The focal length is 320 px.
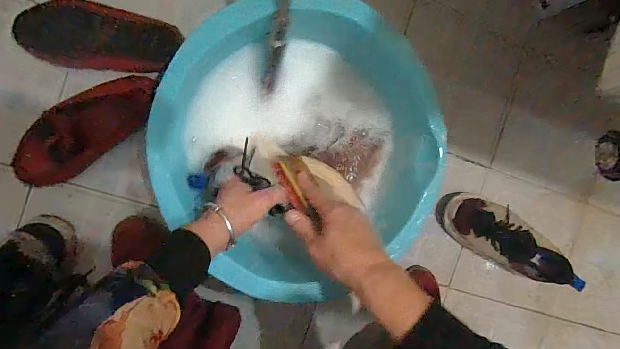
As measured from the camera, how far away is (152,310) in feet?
0.937

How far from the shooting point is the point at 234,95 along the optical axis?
1.466 feet

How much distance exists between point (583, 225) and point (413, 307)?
650mm

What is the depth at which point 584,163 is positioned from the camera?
2.212 feet

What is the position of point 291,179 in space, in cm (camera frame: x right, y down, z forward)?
(-2.4, 0.7, 42.8)

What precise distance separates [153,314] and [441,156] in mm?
388

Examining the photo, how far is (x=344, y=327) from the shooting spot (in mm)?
641

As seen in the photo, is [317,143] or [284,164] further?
[317,143]

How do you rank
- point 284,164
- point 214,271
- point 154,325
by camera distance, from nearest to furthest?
point 154,325
point 214,271
point 284,164

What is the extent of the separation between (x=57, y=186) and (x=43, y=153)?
5.5cm

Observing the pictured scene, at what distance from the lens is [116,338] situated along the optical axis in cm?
25.3

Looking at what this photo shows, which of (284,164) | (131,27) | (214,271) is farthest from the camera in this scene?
(131,27)

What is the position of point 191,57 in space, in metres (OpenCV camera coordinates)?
(-0.143, -0.142, 0.394)

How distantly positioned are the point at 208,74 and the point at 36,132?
0.309 metres

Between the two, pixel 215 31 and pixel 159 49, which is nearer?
pixel 215 31

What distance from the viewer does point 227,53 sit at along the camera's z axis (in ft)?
1.373

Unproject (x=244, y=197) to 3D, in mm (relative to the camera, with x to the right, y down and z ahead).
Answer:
(-80, 28, 402)

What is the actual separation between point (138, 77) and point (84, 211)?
0.236 meters

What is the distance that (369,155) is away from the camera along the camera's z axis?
53.6 centimetres

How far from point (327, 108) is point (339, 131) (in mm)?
45

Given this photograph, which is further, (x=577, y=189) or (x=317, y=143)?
(x=577, y=189)

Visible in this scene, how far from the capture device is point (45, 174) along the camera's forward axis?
1.681 feet

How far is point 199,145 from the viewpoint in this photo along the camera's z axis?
0.437m
